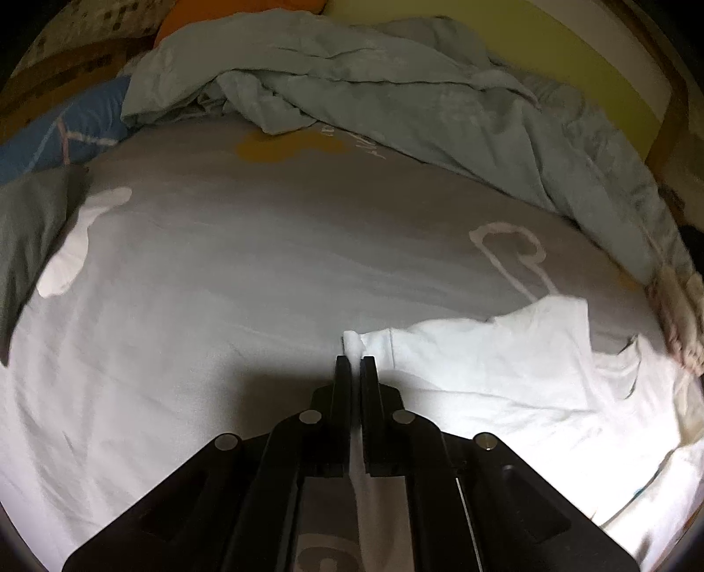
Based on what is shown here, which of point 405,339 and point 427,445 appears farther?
point 405,339

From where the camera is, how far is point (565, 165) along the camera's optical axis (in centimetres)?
27.7

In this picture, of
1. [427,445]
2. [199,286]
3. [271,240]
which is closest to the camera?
[427,445]

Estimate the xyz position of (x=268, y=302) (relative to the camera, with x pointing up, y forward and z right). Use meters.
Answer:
(-0.005, 0.136, -0.043)

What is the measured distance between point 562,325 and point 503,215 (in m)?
0.190

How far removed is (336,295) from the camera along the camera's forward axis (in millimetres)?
149

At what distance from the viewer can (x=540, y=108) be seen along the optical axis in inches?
12.18

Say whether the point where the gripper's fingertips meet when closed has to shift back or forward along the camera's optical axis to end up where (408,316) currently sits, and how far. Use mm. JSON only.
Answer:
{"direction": "forward", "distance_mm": 21}

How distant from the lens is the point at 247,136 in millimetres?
267

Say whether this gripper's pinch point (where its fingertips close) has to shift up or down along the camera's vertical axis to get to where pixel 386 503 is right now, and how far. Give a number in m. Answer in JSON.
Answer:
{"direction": "down", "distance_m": 0.049}

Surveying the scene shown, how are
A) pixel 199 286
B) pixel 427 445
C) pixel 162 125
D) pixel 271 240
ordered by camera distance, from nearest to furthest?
pixel 427 445, pixel 199 286, pixel 271 240, pixel 162 125

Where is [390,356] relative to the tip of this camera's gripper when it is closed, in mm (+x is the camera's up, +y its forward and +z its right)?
(7, -12, 19)

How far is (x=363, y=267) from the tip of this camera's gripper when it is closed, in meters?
0.064

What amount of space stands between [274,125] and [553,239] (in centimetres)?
39.0

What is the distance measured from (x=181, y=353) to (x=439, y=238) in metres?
0.202

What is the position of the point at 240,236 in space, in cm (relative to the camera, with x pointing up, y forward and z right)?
(3.7, 16.1, -7.0)

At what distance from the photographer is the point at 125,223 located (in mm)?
147

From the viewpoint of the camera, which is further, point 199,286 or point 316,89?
point 316,89

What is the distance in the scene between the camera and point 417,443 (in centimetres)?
6.4

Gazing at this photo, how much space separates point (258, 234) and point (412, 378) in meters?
0.127

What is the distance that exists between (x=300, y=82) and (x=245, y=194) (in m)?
0.240

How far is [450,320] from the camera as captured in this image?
0.136m

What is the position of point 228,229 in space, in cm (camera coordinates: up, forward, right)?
(4.3, 16.3, -8.0)

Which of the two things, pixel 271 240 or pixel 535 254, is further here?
pixel 535 254

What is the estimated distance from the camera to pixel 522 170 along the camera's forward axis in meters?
0.303

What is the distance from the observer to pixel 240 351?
0.381ft

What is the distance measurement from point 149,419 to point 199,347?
0.044 m
